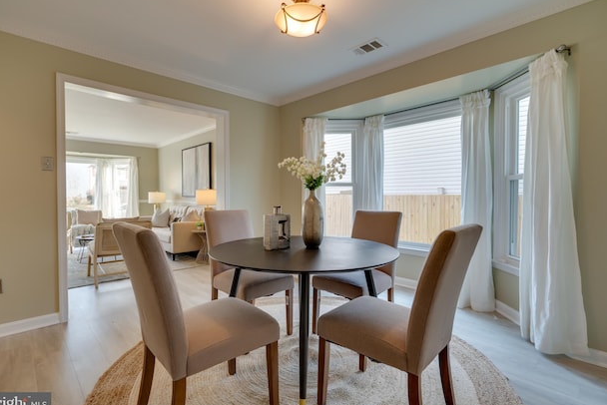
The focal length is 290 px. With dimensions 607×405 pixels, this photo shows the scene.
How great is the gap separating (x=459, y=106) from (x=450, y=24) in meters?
0.98

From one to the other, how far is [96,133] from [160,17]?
529 centimetres

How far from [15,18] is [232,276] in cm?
255

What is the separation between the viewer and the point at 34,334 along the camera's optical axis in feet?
7.38

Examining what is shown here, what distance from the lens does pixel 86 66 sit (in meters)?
2.58

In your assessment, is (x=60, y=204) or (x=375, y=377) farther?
(x=60, y=204)

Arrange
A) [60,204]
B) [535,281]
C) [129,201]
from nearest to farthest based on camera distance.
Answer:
[535,281] → [60,204] → [129,201]

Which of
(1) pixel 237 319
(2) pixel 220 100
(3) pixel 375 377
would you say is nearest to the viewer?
(1) pixel 237 319

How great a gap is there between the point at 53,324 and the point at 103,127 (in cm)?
451

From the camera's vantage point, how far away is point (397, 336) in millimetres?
1234

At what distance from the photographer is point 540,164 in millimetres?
2032

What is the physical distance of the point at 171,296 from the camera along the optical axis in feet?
3.64

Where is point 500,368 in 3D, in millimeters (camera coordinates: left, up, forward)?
(-1237, -1044, 1820)

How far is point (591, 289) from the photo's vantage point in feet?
6.28

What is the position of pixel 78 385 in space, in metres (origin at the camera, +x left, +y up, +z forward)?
(1.29, -1.05, 1.64)

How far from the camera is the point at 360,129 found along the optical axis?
12.5 ft

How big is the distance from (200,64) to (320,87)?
1397 millimetres

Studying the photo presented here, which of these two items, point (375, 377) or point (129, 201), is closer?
point (375, 377)

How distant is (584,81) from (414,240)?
2.07 m

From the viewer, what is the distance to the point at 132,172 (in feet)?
24.2

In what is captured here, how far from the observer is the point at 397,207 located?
3575mm

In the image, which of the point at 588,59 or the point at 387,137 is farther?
the point at 387,137

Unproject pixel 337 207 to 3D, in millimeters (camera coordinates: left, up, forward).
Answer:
(-467, -75, 3924)
